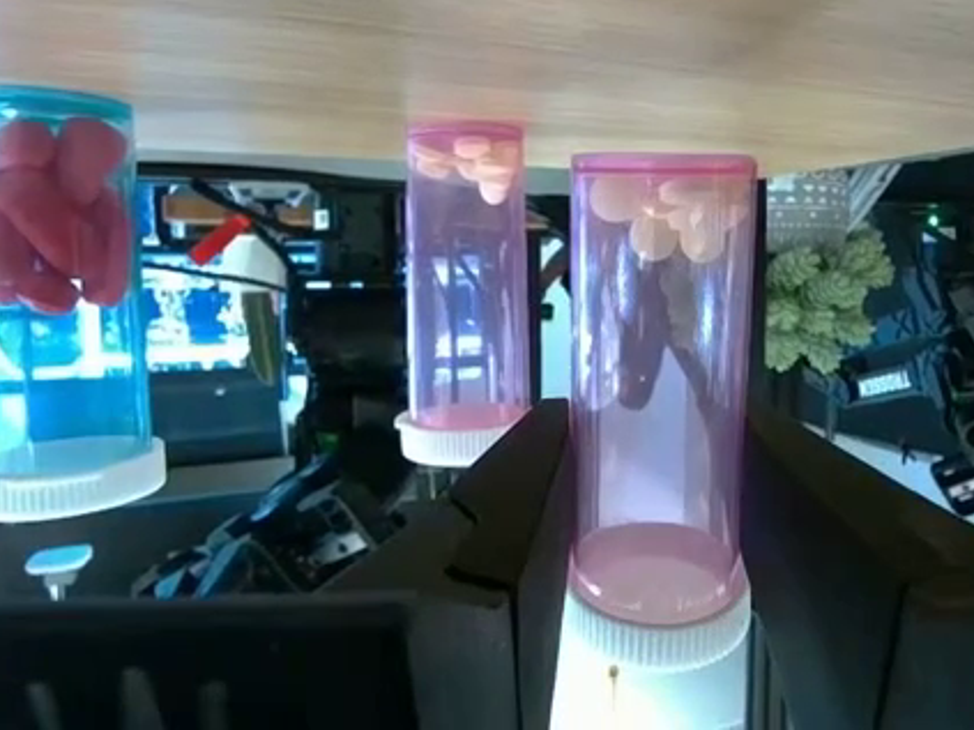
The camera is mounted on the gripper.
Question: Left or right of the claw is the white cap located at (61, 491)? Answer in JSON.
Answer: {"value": "left"}

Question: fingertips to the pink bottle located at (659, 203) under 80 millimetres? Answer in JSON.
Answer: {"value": true}

